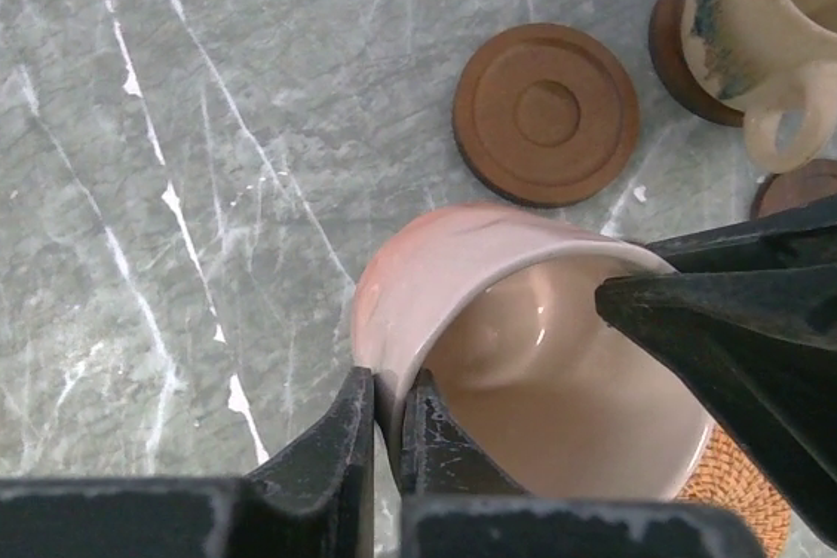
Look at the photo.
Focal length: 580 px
Tell me whether the pale pink ceramic mug at (441,284) needs to go down or up in the image to reach the tan cup at (784,28).
[a] up
[b] down
a
In this photo, with respect to the tan cup at (784,28), does the pale pink ceramic mug at (441,284) appear left or right?
[a] left
[b] right
a
Is the pale pink ceramic mug at (441,284) a place that the tan cup at (784,28) reaches by moving closer to the camera or farther from the camera?
[a] farther
[b] closer
b
